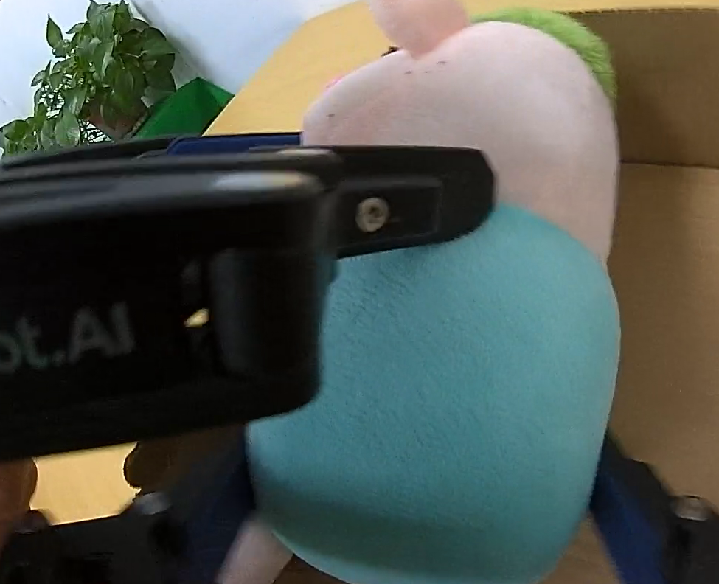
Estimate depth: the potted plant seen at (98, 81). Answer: 72.5 cm
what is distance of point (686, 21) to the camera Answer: 12.1 cm
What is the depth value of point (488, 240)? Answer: 7.7 cm
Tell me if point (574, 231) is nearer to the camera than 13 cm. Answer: Yep
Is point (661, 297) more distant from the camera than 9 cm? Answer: Yep
